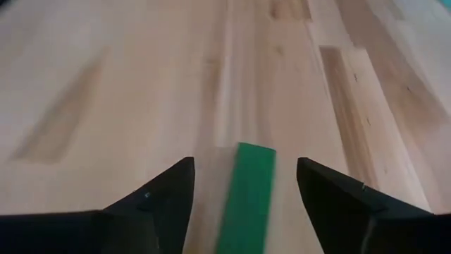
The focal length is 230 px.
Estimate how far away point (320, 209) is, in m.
0.09
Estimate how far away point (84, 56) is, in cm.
19.7
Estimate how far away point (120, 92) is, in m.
0.18
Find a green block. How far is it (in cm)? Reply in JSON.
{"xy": [246, 211], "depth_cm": 11.6}
